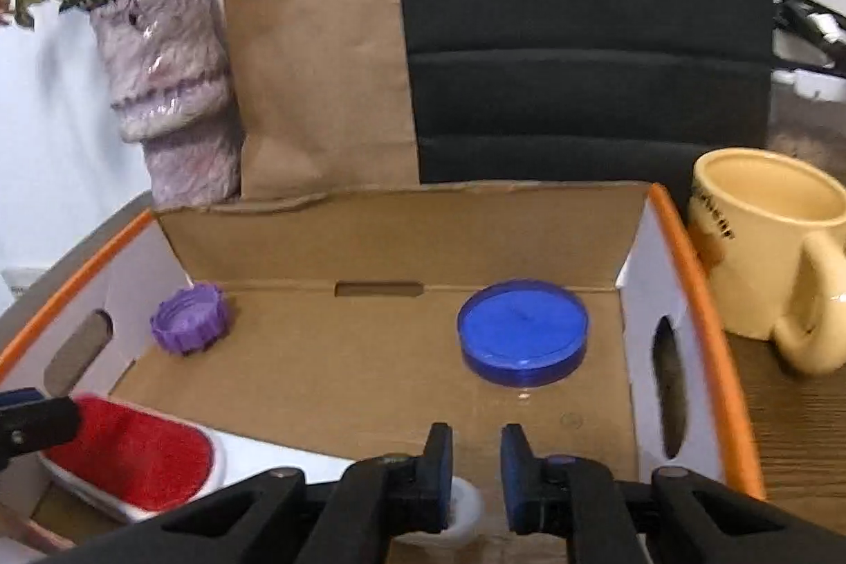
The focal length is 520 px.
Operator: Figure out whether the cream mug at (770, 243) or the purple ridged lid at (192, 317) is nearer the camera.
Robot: cream mug
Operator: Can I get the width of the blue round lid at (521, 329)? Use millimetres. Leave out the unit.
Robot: 64
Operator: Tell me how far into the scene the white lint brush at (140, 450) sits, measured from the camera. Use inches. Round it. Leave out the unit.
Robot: 7
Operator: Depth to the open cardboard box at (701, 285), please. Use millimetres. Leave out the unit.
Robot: 180
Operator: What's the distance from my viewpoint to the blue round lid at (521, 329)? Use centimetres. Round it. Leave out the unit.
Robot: 25
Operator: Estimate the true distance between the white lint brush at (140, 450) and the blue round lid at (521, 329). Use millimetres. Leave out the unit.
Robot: 191
